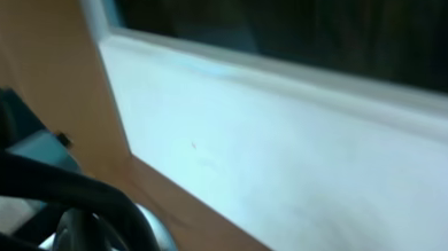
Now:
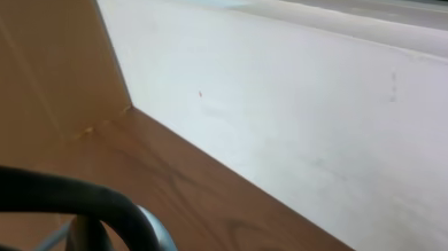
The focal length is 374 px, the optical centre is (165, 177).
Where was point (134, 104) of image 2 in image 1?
[133, 153]
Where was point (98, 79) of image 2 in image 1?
[101, 129]
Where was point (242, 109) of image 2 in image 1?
[231, 161]
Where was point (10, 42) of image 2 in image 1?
[25, 95]
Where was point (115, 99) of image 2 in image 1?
[115, 147]
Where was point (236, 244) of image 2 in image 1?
out of view
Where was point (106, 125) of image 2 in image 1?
[106, 171]
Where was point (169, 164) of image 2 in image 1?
[164, 208]
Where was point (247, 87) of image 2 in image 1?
[235, 142]
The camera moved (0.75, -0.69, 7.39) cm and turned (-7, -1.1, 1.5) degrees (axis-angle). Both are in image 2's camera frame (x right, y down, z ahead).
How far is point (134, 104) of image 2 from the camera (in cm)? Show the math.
Match in image 1: (133, 153)
Lens distortion: small
With the camera's turn undone = (133, 153) rotated by (7, 1.1, -1.5) degrees = (139, 107)
Disparity in x = 139 - 134 = 5 px, too small to triangulate
Estimated depth ~ 106.9 cm
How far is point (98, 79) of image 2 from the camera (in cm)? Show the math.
Match in image 1: (101, 129)
Lens distortion: small
With the camera's turn undone = (101, 129) rotated by (7, 1.1, -1.5) degrees = (105, 83)
Disparity in x = 105 - 98 = 7 px, too small to triangulate
Estimated depth ~ 98.5 cm
